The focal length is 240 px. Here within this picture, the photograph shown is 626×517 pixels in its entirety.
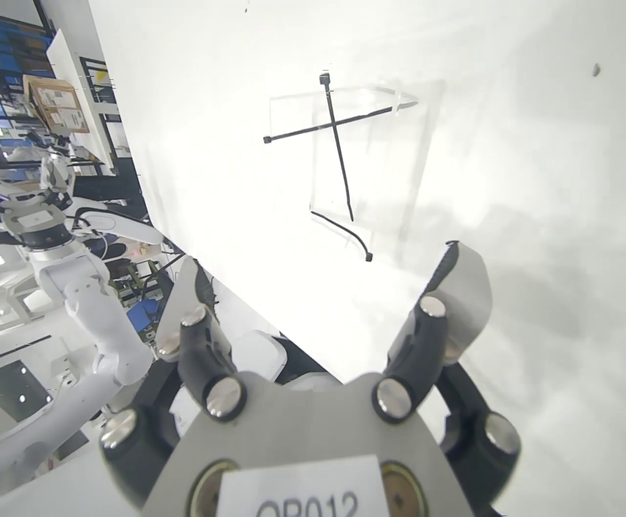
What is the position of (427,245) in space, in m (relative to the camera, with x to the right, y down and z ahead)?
(0.076, -0.001, 0.151)

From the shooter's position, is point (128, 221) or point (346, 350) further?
point (128, 221)

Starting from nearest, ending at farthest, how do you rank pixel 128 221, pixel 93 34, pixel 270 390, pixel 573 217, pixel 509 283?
pixel 270 390 → pixel 573 217 → pixel 509 283 → pixel 128 221 → pixel 93 34

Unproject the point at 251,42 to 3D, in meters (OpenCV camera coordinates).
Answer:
(-0.060, -0.186, 0.199)

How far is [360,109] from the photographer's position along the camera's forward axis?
15.5cm

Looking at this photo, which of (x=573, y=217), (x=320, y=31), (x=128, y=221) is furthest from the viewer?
(x=128, y=221)

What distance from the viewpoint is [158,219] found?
1.939 feet

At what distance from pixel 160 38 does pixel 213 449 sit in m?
0.47

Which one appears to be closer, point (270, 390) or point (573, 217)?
point (270, 390)

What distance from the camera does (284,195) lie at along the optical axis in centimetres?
23.2

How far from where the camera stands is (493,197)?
0.397 feet

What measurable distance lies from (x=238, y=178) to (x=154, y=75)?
25.8 cm

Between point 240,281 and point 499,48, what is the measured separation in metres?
0.37

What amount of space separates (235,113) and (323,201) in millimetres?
154

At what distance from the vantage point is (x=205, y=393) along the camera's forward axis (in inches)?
2.40

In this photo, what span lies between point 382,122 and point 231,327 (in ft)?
9.71

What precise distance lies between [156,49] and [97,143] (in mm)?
1381

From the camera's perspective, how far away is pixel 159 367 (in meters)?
0.08

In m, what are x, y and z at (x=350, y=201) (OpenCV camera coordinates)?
(0.028, -0.036, 0.181)

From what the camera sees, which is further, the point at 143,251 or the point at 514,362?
the point at 143,251

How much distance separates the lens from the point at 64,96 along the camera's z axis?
1137 millimetres

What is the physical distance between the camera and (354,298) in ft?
0.69

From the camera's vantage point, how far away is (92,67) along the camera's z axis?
1863 mm
